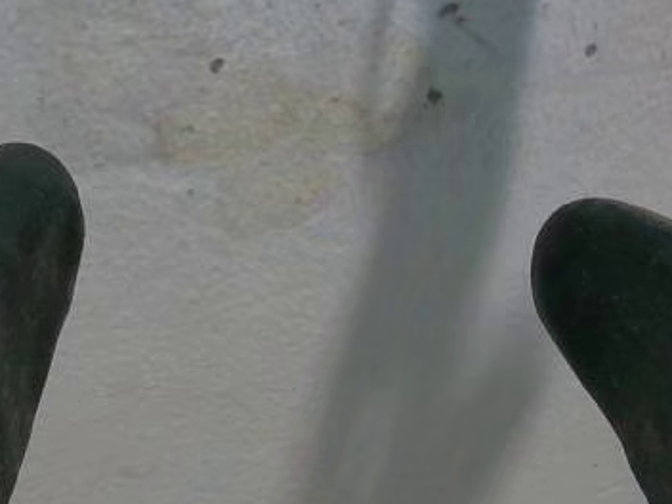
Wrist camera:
is the spot at pixel x=331, y=50 closer than 47 centimeters to the camera
Write 1 for yes and 0 for no.
1
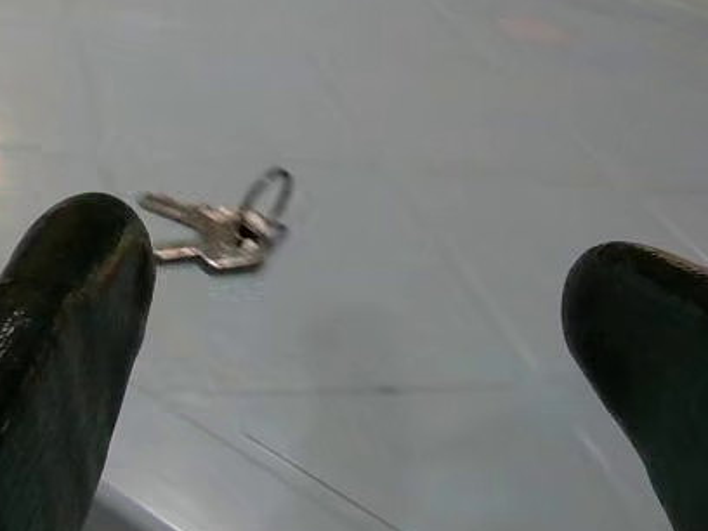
is the spot at pixel x=200, y=512 closer than 20 centimeters to the camera
Write 1 for yes and 0 for no.
1
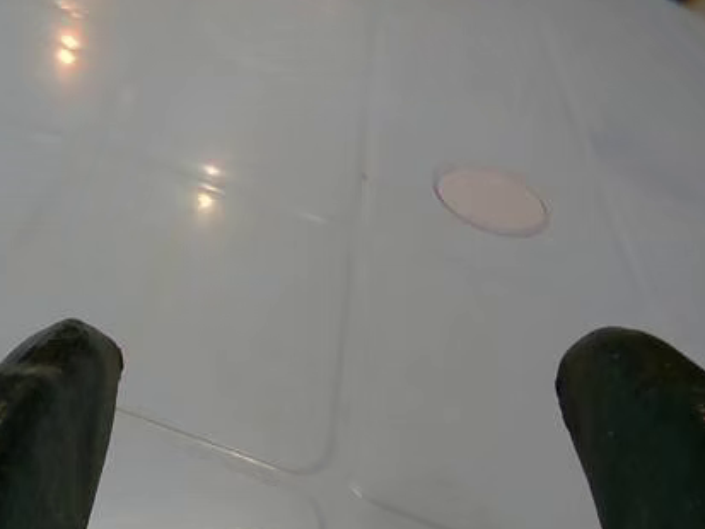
is the spot at pixel x=53, y=277 closer than 10 centimeters to the camera
Write 1 for yes and 0 for no.
0
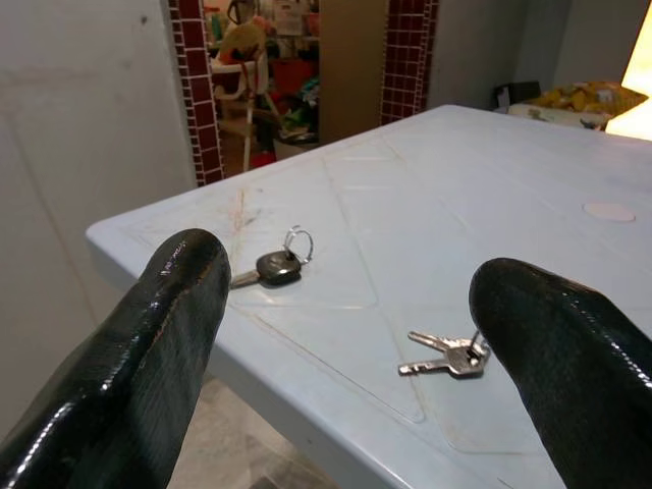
is the spot at pixel x=201, y=286 closer than 5 centimeters to the camera
Write 1 for yes and 0 for no.
0
